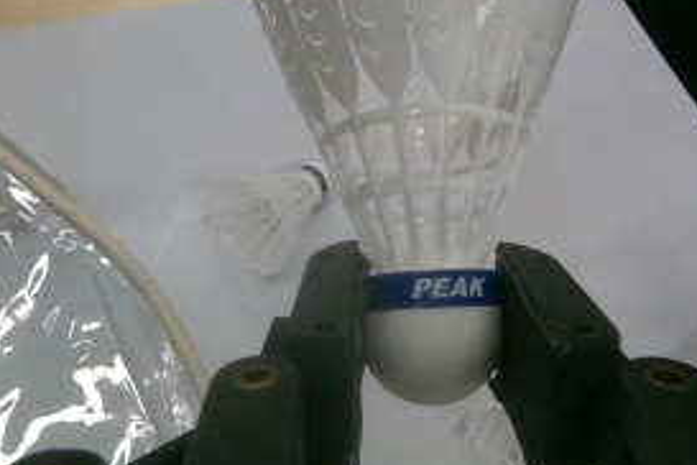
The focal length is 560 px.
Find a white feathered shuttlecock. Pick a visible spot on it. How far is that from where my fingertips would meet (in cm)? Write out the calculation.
Where the fingertips would meet: at (420, 292), depth ≈ 11.4 cm
White feathered shuttlecock: at (261, 203), depth ≈ 35.9 cm
Ahead = object depth - fingertip depth = 35.9 - 11.4 = 24.5 cm
Right of the fingertips ≈ -8.2 cm
Down from the fingertips ≈ -4.1 cm
Straight-line distance = sqrt(ahead^2 + right^2 + down^2) = sqrt(24.5^2 + (-8.2)^2 + (-4.1)^2) = 26.2 cm
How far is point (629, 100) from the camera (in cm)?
51.2
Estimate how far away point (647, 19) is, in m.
0.566
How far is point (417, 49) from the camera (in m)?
0.071
